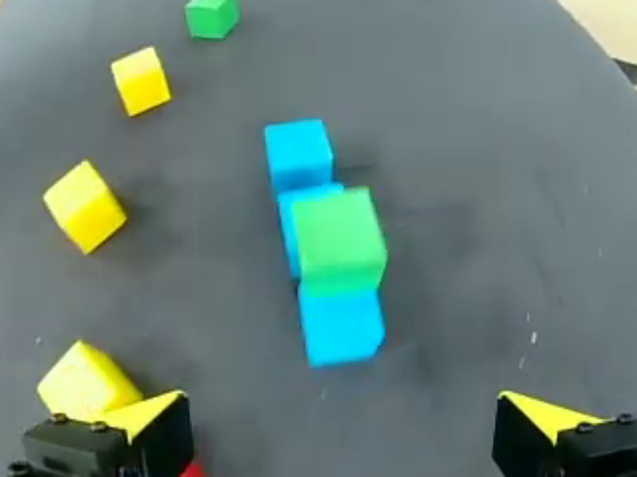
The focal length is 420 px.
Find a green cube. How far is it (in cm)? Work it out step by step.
Location: (338, 230)
Endpoints: (334, 195), (347, 292)
Size in the image = sqrt((347 - 334)^2 + (292 - 195)^2) = 98 px
Actual size: about 3.5 cm
Depth = focal length * actual size / size in the image = 420 * 3.5 / 98 = 15.0 cm
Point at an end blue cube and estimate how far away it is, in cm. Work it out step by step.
Location: (298, 146)
Endpoints: (269, 160), (329, 148)
Size in the image = sqrt((329 - 269)^2 + (160 - 148)^2) = 61 px
Actual size: about 3.0 cm
Depth = focal length * actual size / size in the image = 420 * 3.0 / 61 = 20.7 cm
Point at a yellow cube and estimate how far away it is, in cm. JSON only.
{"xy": [80, 200], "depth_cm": 17.7}
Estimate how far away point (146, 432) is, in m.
0.077
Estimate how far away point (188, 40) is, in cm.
28.4
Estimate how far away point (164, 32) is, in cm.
28.8
